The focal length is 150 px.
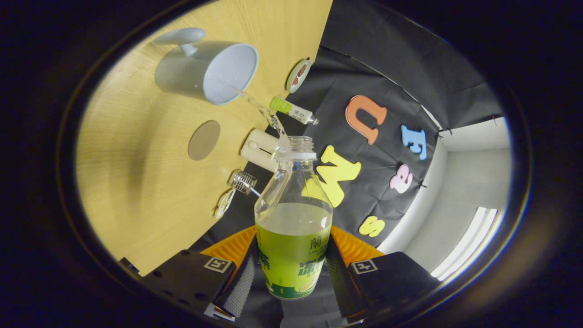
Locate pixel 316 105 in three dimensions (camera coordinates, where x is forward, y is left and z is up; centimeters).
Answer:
(80.1, -14.8, 40.2)

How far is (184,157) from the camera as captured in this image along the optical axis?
1.020ft

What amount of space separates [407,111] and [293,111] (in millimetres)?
959

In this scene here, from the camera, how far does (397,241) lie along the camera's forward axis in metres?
1.056

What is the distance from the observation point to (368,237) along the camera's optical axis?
990mm

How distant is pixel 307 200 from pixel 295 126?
30.54 inches

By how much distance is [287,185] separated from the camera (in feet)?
0.324

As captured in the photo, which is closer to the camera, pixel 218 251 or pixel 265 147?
pixel 218 251

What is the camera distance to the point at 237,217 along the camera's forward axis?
874mm

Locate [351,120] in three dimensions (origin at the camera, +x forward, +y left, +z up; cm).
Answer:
(82.6, -37.5, 31.6)

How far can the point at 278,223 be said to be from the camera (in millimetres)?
88

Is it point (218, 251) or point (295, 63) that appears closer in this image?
point (218, 251)

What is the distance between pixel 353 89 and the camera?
776 millimetres

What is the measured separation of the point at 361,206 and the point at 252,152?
34.01 inches

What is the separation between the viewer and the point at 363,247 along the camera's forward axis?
3.15 inches

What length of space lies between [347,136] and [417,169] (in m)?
0.769

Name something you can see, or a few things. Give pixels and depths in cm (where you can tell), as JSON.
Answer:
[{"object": "bottle", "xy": [294, 228], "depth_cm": 8.5}, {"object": "thin stream", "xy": [262, 111]}, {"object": "white rounded block", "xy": [258, 149], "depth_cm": 53.8}, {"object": "cup", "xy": [207, 70]}, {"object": "small tube", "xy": [292, 110], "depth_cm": 56.3}]

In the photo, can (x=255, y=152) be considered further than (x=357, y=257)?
Yes
